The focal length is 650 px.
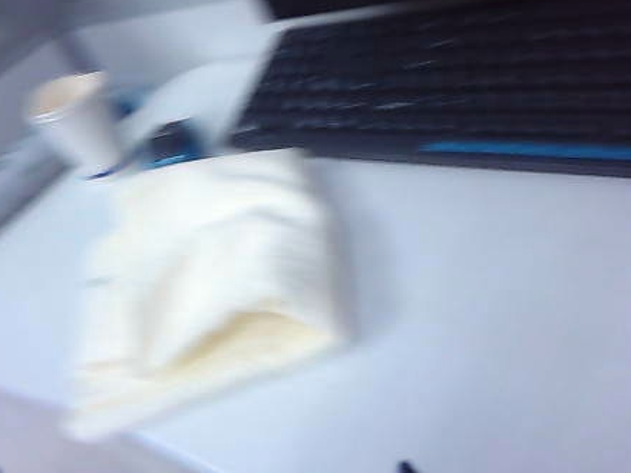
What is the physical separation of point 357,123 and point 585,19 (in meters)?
0.170

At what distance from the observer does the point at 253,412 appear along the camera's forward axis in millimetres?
363

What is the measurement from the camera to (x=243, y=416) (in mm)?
363

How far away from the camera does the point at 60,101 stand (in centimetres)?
61.6

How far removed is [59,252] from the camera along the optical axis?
22.47 inches

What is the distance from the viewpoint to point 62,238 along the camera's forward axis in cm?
59.0

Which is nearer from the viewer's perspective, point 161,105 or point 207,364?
point 207,364

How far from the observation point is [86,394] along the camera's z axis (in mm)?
403

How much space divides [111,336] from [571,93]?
1.093 ft

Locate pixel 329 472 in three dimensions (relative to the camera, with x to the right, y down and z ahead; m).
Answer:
(0.006, 0.114, 0.320)

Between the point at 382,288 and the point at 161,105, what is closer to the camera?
the point at 382,288

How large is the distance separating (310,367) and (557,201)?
178mm

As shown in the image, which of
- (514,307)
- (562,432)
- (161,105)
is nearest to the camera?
(562,432)

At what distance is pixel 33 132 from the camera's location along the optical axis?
2.643 feet

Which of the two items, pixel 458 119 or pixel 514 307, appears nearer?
pixel 514 307

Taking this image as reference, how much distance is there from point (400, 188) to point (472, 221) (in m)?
0.068

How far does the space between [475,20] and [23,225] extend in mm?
462

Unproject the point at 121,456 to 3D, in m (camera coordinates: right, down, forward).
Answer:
(-0.132, 0.150, 0.440)

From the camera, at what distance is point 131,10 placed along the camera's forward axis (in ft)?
2.608

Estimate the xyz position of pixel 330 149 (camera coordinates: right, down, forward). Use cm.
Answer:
(1.2, -6.8, 51.4)

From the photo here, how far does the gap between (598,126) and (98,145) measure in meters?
0.424

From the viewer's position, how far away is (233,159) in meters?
0.487

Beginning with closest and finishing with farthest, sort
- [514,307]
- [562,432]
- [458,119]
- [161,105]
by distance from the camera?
[562,432] < [514,307] < [458,119] < [161,105]
